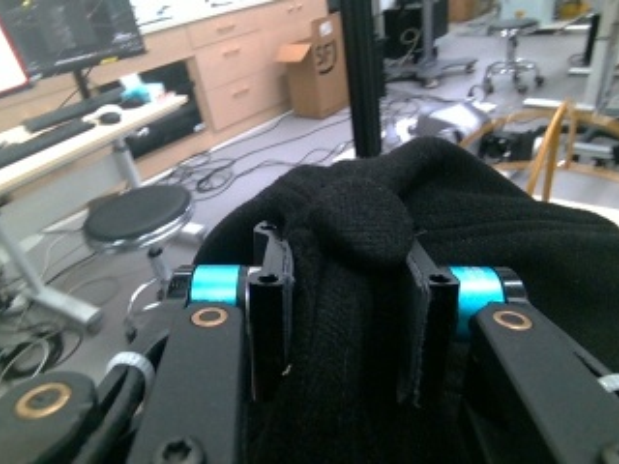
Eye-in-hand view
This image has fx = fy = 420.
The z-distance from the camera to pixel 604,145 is 1.9 meters.
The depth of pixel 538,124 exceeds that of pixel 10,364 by 1.0 meters.
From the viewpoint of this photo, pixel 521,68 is 3.0 meters away.
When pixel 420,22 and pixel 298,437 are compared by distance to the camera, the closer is pixel 298,437.
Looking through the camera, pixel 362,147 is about 1.5 meters away.
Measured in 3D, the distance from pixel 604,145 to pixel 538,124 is 0.5 meters.
